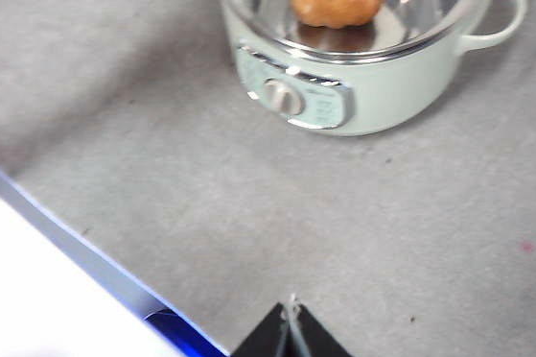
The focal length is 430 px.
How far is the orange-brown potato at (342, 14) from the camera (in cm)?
41.9
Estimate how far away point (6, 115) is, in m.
0.512
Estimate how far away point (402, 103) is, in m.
0.406
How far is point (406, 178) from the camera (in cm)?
45.6
